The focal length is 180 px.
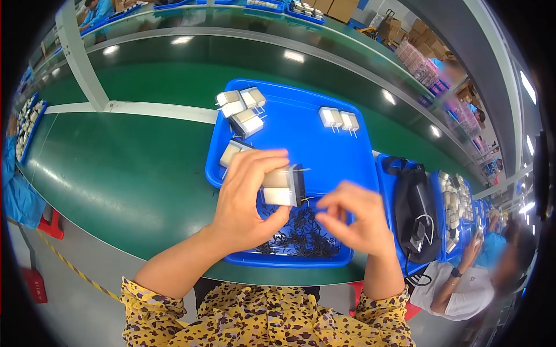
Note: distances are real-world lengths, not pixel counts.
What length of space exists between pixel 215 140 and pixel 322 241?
0.266m

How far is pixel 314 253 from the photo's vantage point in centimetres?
30.4

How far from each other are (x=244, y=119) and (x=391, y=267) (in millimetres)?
357

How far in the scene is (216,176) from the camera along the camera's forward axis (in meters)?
0.257

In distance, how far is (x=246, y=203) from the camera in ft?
0.591

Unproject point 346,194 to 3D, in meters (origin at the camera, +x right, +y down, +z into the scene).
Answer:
(0.081, 0.021, 0.194)

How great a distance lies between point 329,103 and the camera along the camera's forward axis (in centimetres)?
39.2

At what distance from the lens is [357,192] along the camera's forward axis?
192 millimetres

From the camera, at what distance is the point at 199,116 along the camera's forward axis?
0.342 m

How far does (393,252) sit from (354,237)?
3.71 inches

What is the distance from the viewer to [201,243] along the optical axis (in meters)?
0.198

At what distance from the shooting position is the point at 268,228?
0.638ft

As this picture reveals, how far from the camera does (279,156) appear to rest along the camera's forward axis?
0.205 m

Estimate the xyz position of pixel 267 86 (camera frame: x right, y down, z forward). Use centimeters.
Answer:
(-1.9, -19.6, 35.9)

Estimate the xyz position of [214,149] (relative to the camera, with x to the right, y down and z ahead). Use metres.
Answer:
(-0.100, -0.042, 0.273)

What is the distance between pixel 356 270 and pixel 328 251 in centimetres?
8.1

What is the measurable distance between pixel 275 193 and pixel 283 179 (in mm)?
22

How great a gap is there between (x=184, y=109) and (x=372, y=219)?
406 millimetres
